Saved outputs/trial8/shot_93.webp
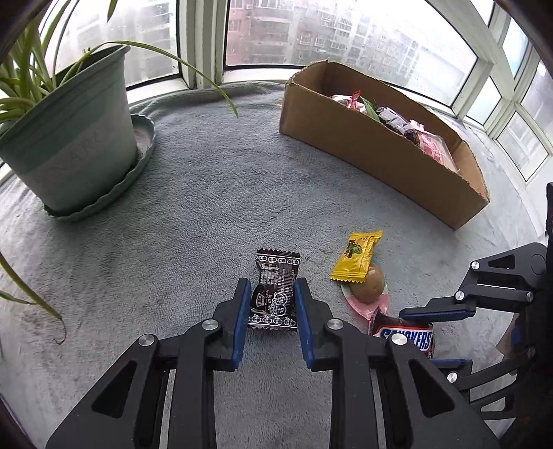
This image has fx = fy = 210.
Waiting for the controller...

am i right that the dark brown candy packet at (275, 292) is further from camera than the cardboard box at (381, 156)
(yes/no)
No.
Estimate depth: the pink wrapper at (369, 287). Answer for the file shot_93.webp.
5.0 in.
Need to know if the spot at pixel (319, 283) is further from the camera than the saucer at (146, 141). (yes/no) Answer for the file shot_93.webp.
No.
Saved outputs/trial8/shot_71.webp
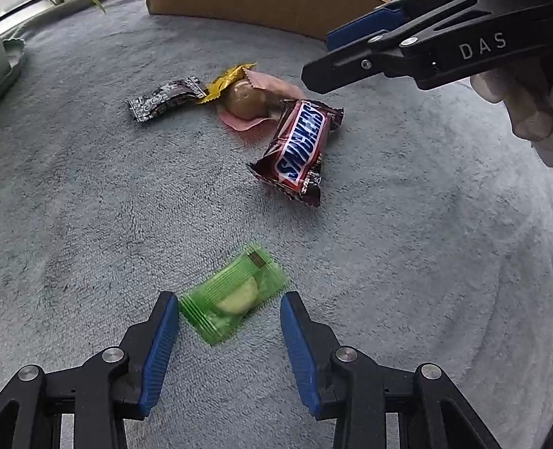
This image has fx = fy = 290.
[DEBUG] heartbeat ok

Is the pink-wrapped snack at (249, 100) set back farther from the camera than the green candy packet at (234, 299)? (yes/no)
Yes.
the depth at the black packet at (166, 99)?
6.2 in.
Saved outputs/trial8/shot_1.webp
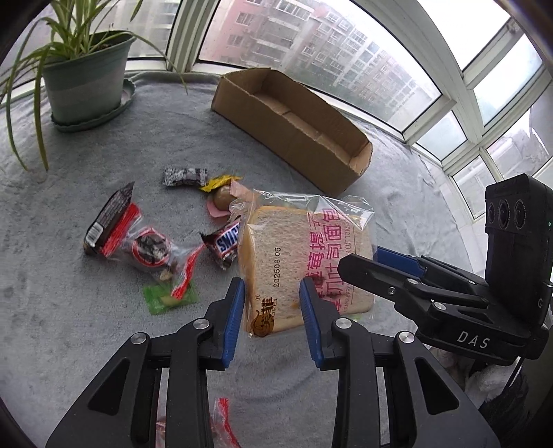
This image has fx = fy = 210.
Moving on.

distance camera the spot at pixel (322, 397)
6.6 in.
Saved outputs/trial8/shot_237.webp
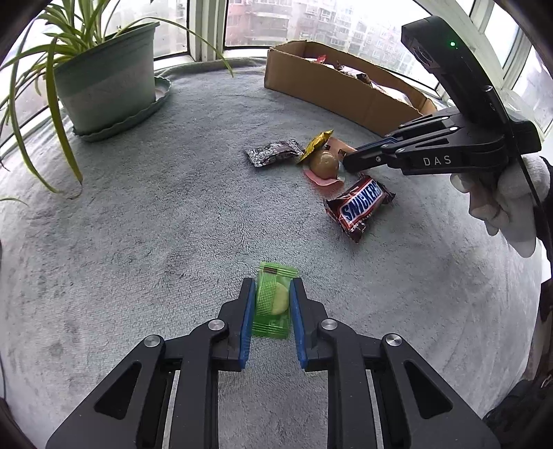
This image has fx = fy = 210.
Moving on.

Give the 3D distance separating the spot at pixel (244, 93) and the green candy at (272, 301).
10.0 in.
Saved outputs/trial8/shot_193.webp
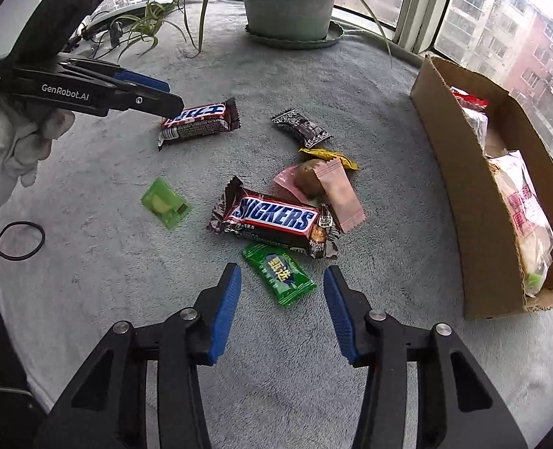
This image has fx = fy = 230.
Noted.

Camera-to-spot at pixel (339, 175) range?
6.0 in.
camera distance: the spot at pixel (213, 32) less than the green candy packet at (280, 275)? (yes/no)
No.
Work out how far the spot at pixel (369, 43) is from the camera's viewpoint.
10.3 in.
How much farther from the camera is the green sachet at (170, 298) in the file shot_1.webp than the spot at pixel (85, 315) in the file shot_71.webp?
2.0 in.
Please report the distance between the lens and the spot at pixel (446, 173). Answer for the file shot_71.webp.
7.3 in.
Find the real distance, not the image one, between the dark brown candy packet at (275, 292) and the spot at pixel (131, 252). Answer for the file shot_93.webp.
4.2 in.
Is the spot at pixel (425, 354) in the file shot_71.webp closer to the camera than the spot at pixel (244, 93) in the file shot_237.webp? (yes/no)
Yes.
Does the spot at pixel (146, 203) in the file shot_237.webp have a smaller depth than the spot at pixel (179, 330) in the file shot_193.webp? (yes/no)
No.
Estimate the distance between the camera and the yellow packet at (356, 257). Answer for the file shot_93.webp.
5.4 in.
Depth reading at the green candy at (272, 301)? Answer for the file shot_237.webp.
4.5 in.
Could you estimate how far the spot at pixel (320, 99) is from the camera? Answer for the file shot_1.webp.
14.0 in.
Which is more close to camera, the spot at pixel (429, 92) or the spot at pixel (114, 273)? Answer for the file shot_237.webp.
The spot at pixel (114, 273).
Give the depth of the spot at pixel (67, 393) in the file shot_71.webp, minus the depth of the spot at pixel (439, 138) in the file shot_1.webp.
-29.7 in.
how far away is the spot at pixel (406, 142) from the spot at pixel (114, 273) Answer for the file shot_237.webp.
8.9 in.
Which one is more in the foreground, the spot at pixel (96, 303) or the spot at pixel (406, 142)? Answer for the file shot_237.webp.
The spot at pixel (96, 303).
